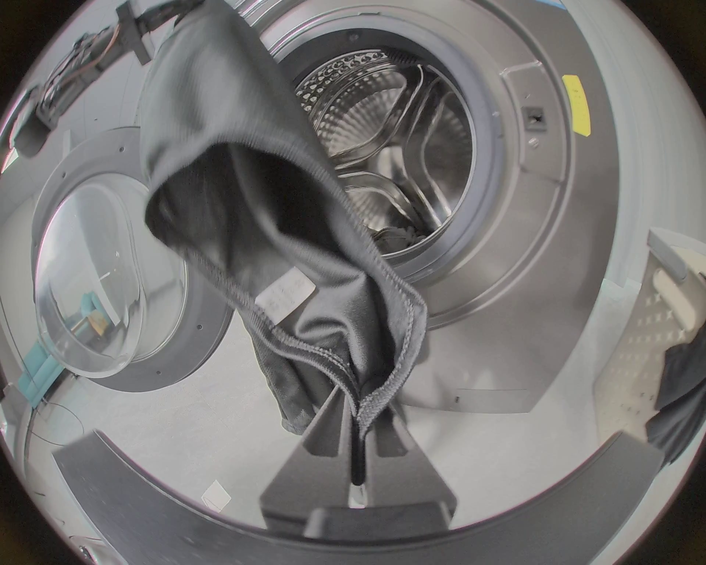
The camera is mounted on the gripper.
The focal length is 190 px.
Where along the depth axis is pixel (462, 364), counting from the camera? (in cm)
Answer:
The camera is 23.9 cm from pixel (462, 364).
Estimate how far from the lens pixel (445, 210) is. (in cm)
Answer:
It's about 41.4 cm away.
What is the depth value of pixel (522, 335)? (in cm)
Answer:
Its depth is about 18.0 cm.
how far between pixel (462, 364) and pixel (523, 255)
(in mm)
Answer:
171 mm or so.
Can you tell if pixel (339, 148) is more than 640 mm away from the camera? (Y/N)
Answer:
N.
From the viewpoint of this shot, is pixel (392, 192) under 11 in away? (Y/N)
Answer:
N.
